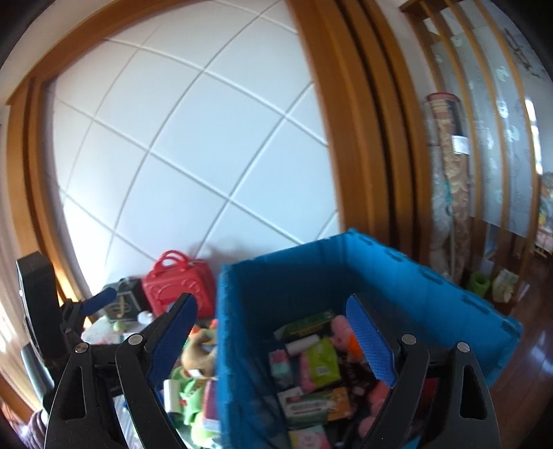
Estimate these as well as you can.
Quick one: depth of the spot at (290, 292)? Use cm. Close to 64.0 cm.
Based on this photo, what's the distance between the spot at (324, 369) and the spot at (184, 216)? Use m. Roughly 0.778 m in a straight line.
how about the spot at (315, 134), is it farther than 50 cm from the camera Yes
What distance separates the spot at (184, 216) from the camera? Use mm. Somewhere near 861 mm.
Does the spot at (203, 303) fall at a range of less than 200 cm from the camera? Yes
